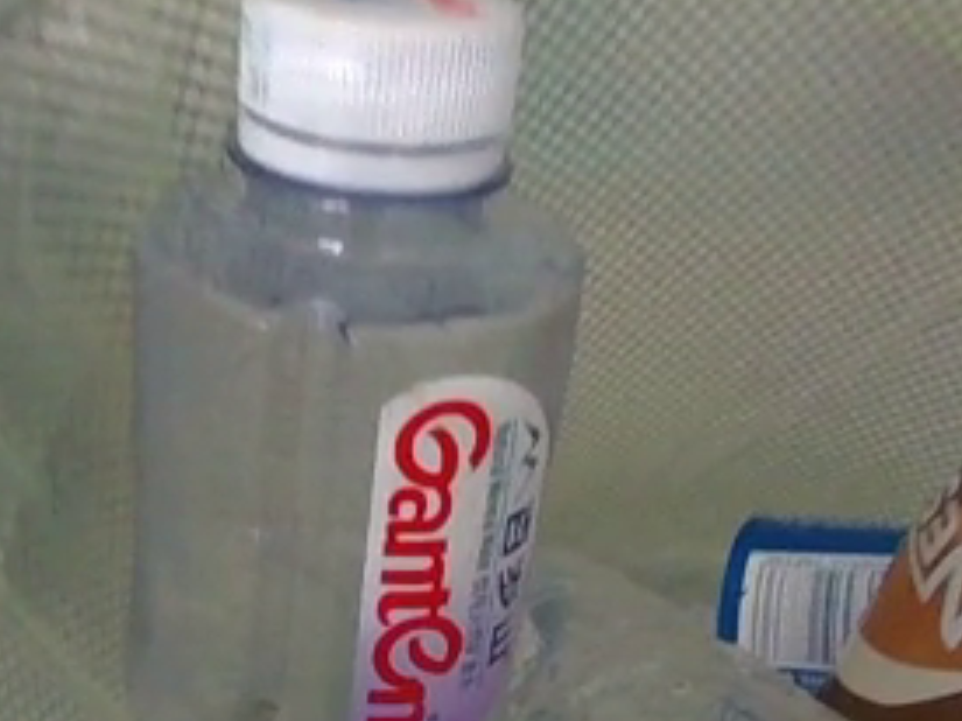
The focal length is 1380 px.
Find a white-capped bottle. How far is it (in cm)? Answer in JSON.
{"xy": [355, 309], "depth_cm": 14.5}
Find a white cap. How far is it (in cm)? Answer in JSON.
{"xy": [379, 71], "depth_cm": 13.8}
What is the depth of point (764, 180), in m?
0.225
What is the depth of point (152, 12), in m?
0.154
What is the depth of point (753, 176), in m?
0.223
